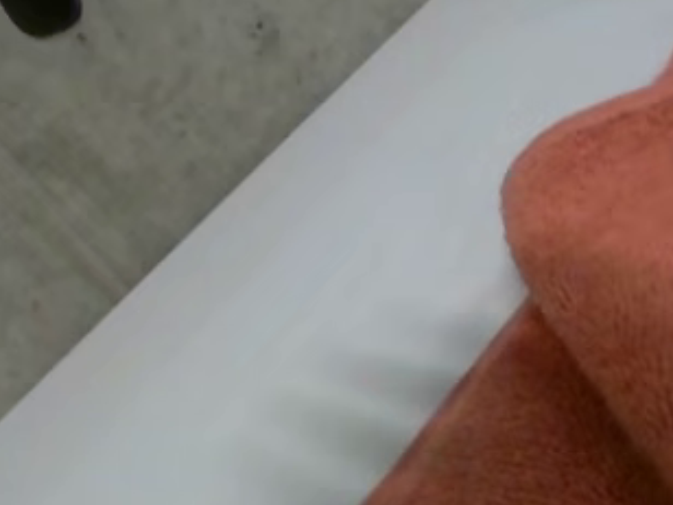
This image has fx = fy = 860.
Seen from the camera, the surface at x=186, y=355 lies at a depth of 0.43 meters.
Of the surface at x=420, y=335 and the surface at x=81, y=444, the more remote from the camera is the surface at x=81, y=444.
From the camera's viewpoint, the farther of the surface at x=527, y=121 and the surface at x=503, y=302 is the surface at x=527, y=121.
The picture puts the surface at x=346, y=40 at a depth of 0.69 meters.
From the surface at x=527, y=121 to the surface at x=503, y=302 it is 0.13 meters.
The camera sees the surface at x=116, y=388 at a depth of 0.46 meters.
